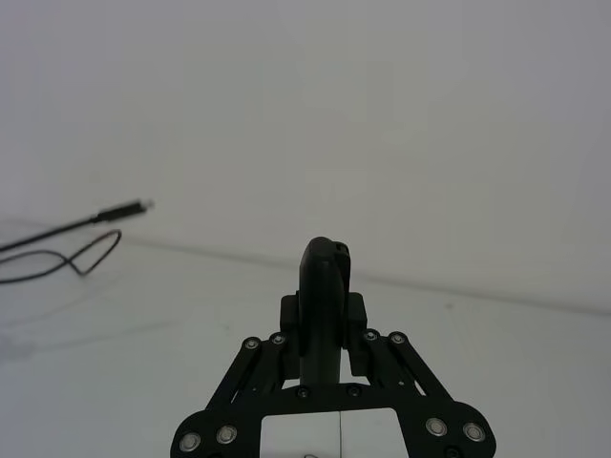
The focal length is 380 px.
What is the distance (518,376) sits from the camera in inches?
16.29

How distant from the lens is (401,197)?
0.544 m

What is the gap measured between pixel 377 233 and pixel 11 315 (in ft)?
1.627

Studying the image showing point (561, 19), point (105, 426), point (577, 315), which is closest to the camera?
point (105, 426)

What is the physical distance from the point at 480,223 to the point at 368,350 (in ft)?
1.486

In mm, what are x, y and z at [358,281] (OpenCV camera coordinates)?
(74, 77, 546)

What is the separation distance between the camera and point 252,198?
1.942ft

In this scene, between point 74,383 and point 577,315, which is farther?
point 577,315

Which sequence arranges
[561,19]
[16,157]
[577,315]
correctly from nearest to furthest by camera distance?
[561,19] → [577,315] → [16,157]

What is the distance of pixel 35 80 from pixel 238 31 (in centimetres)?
33.2

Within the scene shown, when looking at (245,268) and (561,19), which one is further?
(245,268)

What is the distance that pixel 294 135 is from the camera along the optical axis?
20.95 inches

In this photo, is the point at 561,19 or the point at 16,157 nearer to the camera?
the point at 561,19

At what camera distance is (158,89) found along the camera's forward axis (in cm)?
53.5

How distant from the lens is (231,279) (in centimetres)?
53.3

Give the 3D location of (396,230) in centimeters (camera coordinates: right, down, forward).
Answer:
(13.5, 0.2, 56.9)

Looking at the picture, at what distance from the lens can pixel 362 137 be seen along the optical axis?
51.5 centimetres

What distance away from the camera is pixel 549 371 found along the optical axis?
1.381 feet

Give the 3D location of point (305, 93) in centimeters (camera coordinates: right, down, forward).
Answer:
(-0.2, -18.1, 50.2)

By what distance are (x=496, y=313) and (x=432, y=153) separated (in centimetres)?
23.2

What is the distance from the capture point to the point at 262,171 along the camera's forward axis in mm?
568

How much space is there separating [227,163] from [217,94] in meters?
0.101
